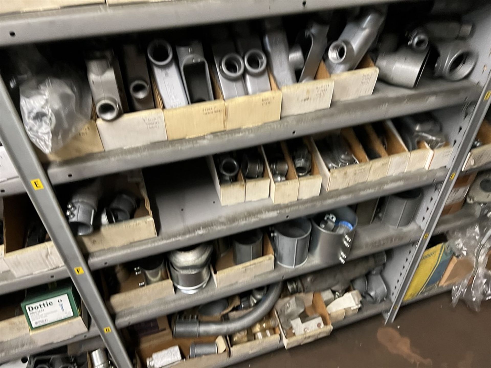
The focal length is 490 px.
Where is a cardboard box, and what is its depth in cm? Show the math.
Position in the image: (125, 227)
Endpoints: (106, 249), (142, 177)
Span in the image = √((142 − 106)² + (249 − 177)²) = 80 px
Physical span ≈ 18.5 cm
Distance = focal length × physical span / span in the image = 490 × 18.5 / 80 = 113.3 cm
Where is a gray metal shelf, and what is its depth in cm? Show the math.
Position in the image: (215, 220)
Endpoints: (90, 254), (443, 176)
Span in the image = √((443 − 90)² + (254 − 176)²) = 362 px
Physical span ≈ 92.1 cm
Distance = focal length × physical span / span in the image = 490 × 92.1 / 362 = 124.7 cm
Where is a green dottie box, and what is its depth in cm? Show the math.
Position in the image: (50, 305)
Endpoints: (24, 312), (79, 296)
Span in the image = √((79 − 24)² + (312 − 296)²) = 57 px
Physical span ≈ 13.8 cm
Distance = focal length × physical span / span in the image = 490 × 13.8 / 57 = 118.6 cm
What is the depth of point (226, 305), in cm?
155.3
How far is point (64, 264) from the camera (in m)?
1.077
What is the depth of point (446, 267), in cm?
167.9
